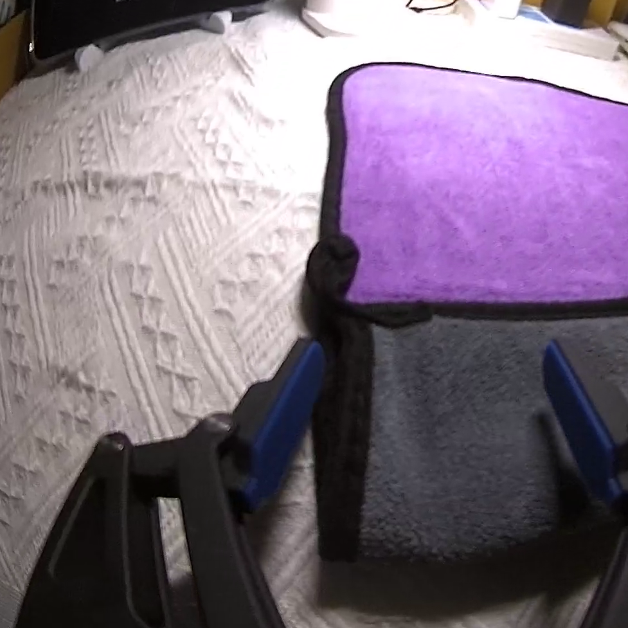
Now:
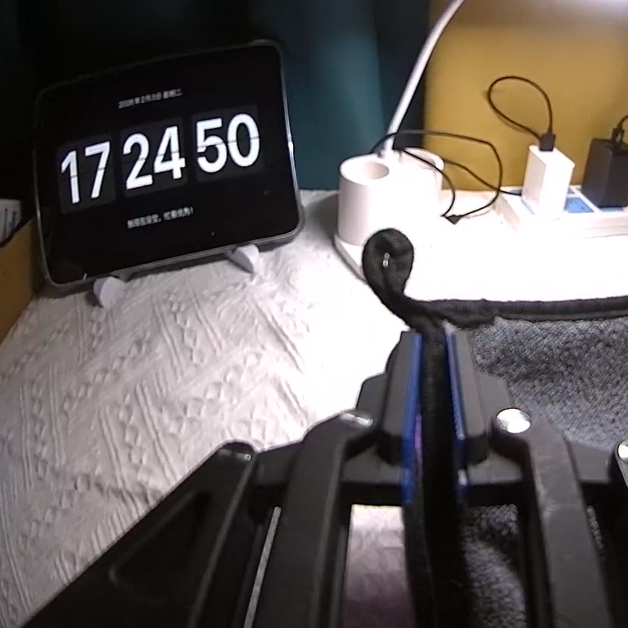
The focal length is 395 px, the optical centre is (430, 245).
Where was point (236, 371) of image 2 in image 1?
[194, 89]
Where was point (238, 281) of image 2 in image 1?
[209, 37]
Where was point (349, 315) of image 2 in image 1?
[305, 53]
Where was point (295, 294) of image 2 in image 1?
[259, 41]
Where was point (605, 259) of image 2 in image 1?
[554, 59]
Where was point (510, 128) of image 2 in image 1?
out of view
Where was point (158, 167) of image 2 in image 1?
out of view
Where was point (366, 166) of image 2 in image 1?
out of view
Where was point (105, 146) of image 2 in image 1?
out of view
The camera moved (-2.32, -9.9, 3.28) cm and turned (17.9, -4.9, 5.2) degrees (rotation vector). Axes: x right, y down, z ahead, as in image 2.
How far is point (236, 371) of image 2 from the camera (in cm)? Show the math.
In image 1: (194, 89)
Lens distortion: too large to triangulate
Estimated depth ≈ 22.0 cm
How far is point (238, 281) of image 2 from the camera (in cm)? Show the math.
In image 1: (209, 37)
Lens distortion: too large to triangulate
Estimated depth ≈ 29.1 cm
